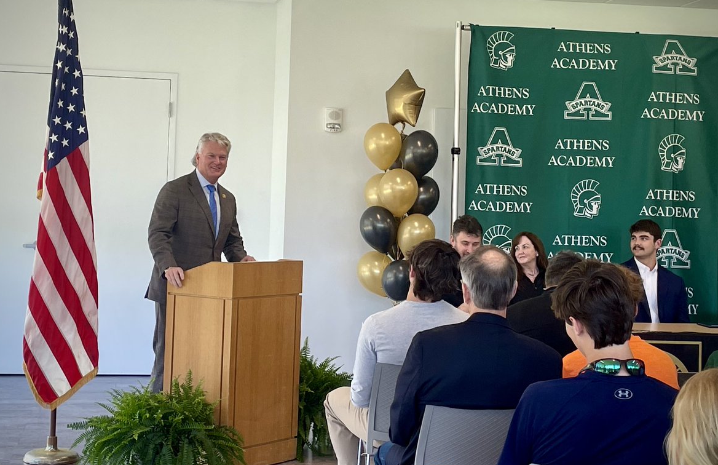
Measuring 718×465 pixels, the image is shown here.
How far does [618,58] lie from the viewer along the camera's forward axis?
6878 millimetres

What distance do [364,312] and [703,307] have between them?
297 cm

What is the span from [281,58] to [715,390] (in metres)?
5.93

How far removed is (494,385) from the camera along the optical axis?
251 cm

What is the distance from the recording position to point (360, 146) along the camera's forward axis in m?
6.78

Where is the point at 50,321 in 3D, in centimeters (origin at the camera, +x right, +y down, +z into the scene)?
(-168, 49, 432)

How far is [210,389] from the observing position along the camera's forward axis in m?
4.16

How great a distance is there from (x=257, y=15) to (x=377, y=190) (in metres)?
2.23

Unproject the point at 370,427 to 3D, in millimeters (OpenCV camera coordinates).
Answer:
(48, 820, 3336)

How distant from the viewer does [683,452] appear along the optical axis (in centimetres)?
149

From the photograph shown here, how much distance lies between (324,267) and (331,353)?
0.73m

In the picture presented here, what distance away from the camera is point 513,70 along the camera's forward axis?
6794 mm

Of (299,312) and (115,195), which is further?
(115,195)

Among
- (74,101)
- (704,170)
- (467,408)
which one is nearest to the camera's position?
(467,408)

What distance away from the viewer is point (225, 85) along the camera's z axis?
23.8 ft

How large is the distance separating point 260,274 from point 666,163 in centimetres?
426

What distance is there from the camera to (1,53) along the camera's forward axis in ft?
22.8

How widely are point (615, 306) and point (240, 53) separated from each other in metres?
5.69

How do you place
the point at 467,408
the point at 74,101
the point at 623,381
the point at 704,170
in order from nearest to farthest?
the point at 623,381
the point at 467,408
the point at 74,101
the point at 704,170

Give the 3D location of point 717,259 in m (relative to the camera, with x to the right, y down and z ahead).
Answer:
(3.14, 0.24, 6.93)

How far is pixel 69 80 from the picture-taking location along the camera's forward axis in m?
4.46

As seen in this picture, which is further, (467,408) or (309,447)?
(309,447)

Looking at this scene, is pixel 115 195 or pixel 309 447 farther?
pixel 115 195
